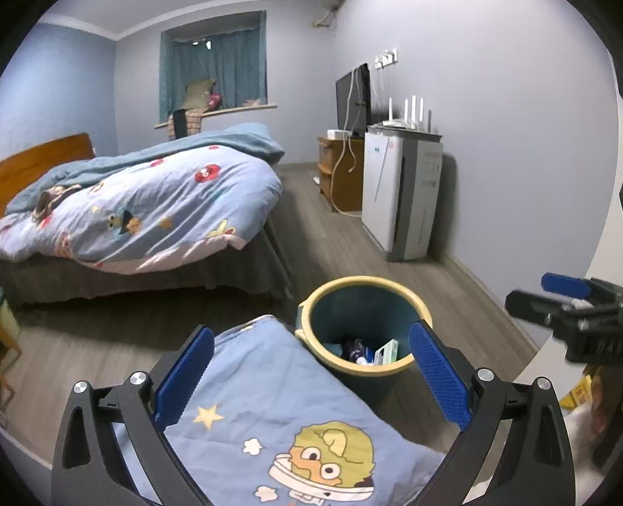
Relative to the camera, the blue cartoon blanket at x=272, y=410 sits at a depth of 12.4 inches.
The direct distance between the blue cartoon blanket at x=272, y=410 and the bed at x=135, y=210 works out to 26.4 inches.
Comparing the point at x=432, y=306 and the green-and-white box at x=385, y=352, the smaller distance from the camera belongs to the green-and-white box at x=385, y=352.
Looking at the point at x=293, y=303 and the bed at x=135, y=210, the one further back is the point at x=293, y=303.
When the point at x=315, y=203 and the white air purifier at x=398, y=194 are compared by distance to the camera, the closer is the white air purifier at x=398, y=194.
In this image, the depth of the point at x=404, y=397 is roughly 20.8 inches.
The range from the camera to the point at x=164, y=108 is 92.2 inches.
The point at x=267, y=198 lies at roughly 22.3 inches from the camera.
